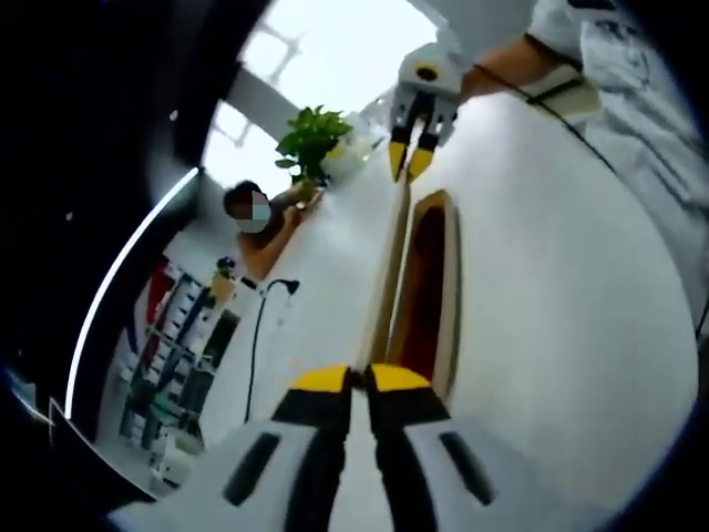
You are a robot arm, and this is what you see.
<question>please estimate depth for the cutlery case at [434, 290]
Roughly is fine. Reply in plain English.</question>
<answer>The cutlery case at [434, 290] sits about 20 centimetres away.</answer>
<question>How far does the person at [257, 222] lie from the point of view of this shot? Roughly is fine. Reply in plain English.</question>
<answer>It's about 106 centimetres away.</answer>
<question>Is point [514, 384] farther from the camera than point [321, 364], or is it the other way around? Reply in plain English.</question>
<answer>Point [321, 364] sits farther back.</answer>
